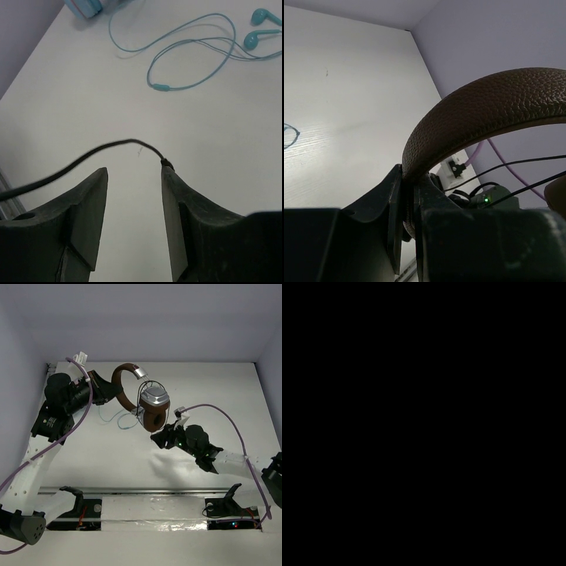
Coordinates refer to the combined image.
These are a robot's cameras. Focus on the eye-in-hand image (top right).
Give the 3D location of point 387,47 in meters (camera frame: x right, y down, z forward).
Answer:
(-0.130, -0.320, 0.785)

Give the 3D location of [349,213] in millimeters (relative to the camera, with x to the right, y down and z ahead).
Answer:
(-23, 22, 70)

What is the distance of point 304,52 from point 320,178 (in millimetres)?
310

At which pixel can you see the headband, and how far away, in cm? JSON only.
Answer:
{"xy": [505, 100], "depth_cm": 9.1}

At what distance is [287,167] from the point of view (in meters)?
0.43

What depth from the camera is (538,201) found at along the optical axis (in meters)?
0.80

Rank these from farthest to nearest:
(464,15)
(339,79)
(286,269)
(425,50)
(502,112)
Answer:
1. (425,50)
2. (464,15)
3. (339,79)
4. (502,112)
5. (286,269)

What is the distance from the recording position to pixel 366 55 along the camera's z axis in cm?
69.5

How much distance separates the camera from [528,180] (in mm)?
808

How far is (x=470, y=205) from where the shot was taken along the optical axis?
1.244 feet

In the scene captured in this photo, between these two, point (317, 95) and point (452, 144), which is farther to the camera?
point (317, 95)

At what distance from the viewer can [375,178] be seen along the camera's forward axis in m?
0.56

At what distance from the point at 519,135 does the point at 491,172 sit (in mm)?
181

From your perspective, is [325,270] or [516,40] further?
[516,40]

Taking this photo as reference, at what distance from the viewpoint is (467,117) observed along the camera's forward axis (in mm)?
94

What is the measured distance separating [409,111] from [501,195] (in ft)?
1.50

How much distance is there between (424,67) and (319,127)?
21.30 inches

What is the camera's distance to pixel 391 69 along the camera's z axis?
75.9 centimetres
